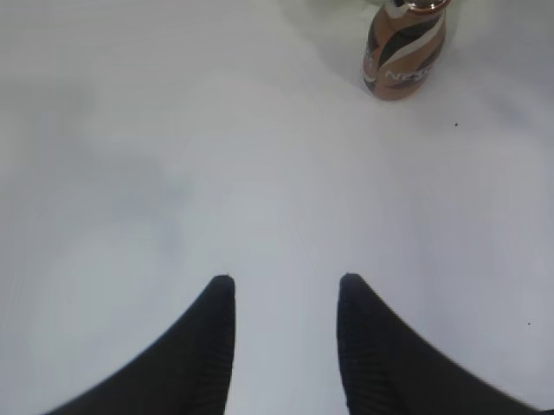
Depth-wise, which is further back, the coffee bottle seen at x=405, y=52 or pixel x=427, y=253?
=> Pixel x=427, y=253 is further.
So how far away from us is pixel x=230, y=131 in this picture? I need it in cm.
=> Somewhere near 41.2 cm.
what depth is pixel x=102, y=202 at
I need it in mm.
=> It's roughly 420 mm from the lens.
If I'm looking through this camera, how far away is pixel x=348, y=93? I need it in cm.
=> That's 40.2 cm.
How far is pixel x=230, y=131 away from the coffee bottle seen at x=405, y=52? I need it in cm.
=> Just about 17.8 cm.
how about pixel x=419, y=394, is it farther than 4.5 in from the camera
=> No
